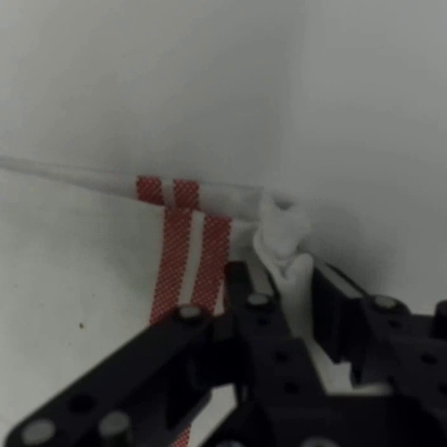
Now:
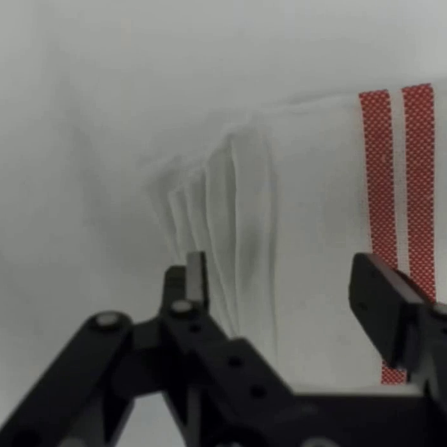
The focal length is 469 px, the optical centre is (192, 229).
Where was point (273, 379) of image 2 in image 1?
on the gripper
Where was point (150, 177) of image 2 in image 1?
out of view
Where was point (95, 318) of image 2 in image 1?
on the gripper
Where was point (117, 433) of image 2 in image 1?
on the gripper
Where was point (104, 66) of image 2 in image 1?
out of view
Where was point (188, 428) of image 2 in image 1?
on the gripper
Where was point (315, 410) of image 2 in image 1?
on the gripper
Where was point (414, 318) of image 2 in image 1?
on the gripper
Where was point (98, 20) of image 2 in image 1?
out of view
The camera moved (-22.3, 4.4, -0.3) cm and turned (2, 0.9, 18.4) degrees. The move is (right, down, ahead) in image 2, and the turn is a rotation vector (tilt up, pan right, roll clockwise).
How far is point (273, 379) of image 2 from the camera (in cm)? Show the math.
Match in image 1: it moves with the camera, so can't triangulate
Estimated depth ≈ 9.1 cm
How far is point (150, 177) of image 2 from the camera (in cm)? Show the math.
Match in image 1: out of view, so can't triangulate
Estimated depth ≈ 24.1 cm
